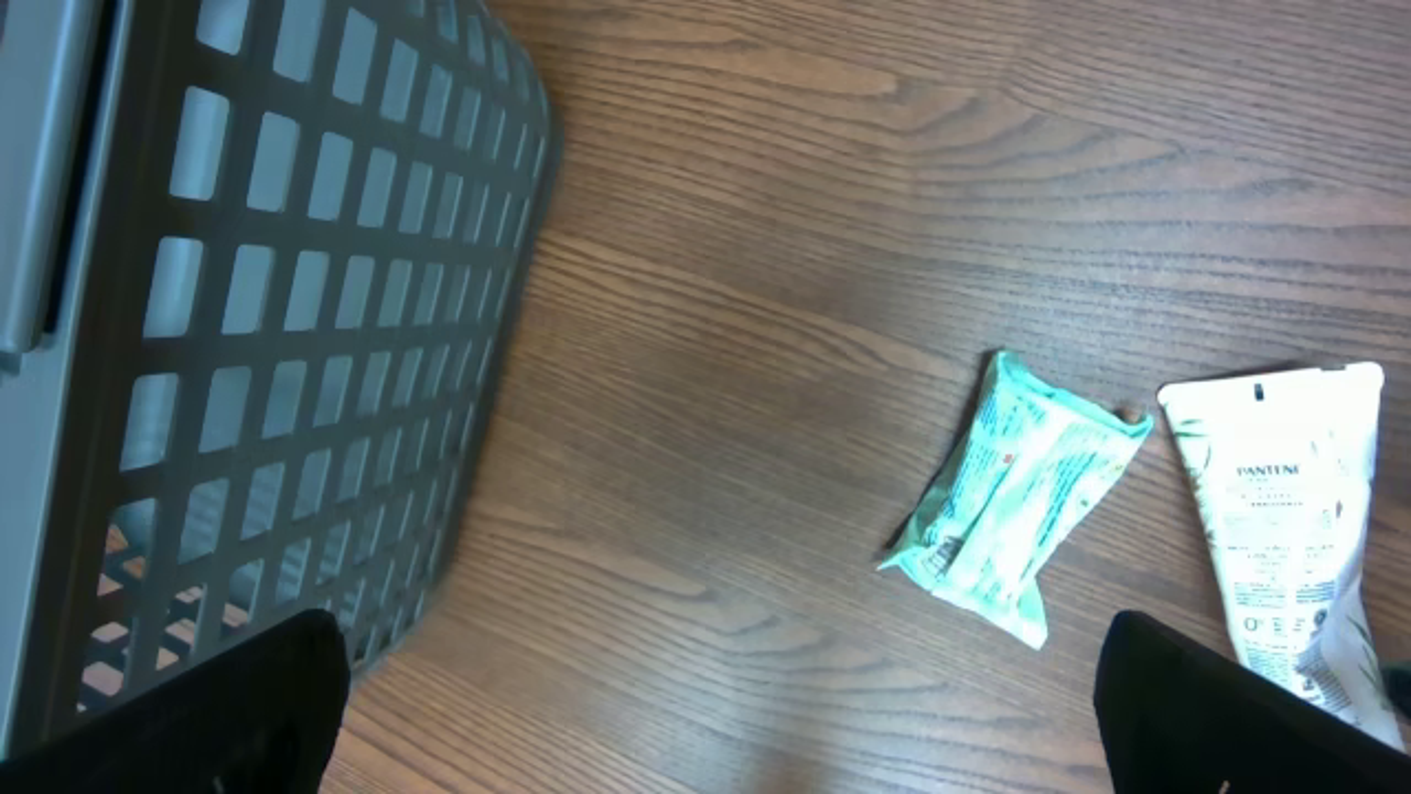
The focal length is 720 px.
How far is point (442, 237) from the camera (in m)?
0.30
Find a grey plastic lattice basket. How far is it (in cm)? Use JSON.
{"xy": [305, 155], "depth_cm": 20.3}
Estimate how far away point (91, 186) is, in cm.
13.9
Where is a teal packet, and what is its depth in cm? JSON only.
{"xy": [1046, 451], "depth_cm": 33.9}
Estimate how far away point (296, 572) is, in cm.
27.8
